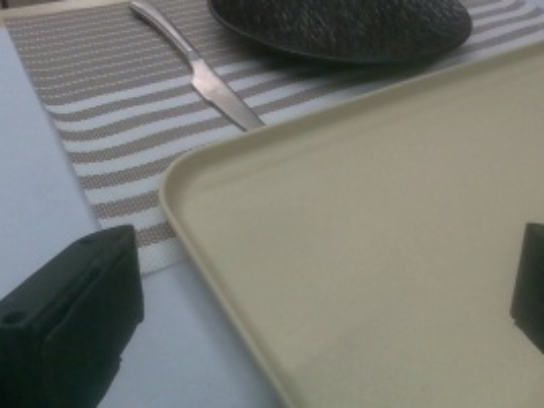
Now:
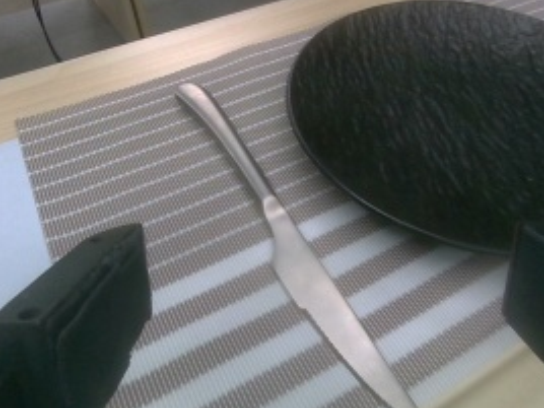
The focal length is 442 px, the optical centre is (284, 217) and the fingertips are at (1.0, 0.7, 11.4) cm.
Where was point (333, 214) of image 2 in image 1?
[240, 64]
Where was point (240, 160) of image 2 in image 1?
[173, 37]
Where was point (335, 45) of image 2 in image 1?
out of view
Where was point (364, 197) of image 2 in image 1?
[266, 40]
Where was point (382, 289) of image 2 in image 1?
[268, 95]
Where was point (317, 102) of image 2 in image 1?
[231, 3]
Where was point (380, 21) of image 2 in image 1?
out of view
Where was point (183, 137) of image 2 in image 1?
[133, 30]
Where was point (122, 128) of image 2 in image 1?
[88, 25]
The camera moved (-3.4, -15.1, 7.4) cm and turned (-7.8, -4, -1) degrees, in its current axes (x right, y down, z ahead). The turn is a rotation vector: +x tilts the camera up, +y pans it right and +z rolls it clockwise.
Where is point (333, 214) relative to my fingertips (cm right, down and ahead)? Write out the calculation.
Match in image 1: (240, 64)
Lens distortion: small
Corrected for the turn = (240, 64) rotated by (7.8, 4, 1) degrees = (273, -7)
Disparity in y = -7 - 214 = -221 px
Pixels from centre = -7 - 217 = -224 px
Depth = (focal length * move down - pixels from centre * move ahead) / disparity = (442 * (-15.1) - (-224) * 7.4) / (-221) = (-6674.2 - (-1657.6)) / (-221) = -5016.6 / (-221) = 22.7 cm
Right of the camera = (x - centre x) * depth / focal length = (333 - 284) * 22.7 / 442 = 2.5 cm
Down from the camera = (y - centre y) * depth / focal length = (214 - 217) * 22.7 / 442 = -0.2 cm
Offset = (right, down, depth) - fingertips = (2.5, -0.2, 22.7) - (1.0, 0.7, 11.4) = (1.5, -0.9, 11.3) cm
Between the fingers? no
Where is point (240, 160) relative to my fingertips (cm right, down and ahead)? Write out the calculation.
Match in image 1: (173, 37)
Lens distortion: small
Corrected for the turn = (173, 37) rotated by (7.8, 4, 1) degrees = (203, -36)
Disparity in y = -36 - 160 = -196 px
Pixels from centre = -36 - 217 = -253 px
Depth = (focal length * move down - pixels from centre * move ahead) / disparity = (442 * (-15.1) - (-253) * 7.4) / (-196) = (-6674.2 - (-1872.2)) / (-196) = -4802 / (-196) = 24.5 cm
Right of the camera = (x - centre x) * depth / focal length = (240 - 284) * 24.5 / 442 = -2.4 cm
Down from the camera = (y - centre y) * depth / focal length = (160 - 217) * 24.5 / 442 = -3.2 cm
Offset = (right, down, depth) - fingertips = (-2.4, -3.2, 24.5) - (1.0, 0.7, 11.4) = (-3.4, -3.9, 13.1) cm
Between the fingers? no
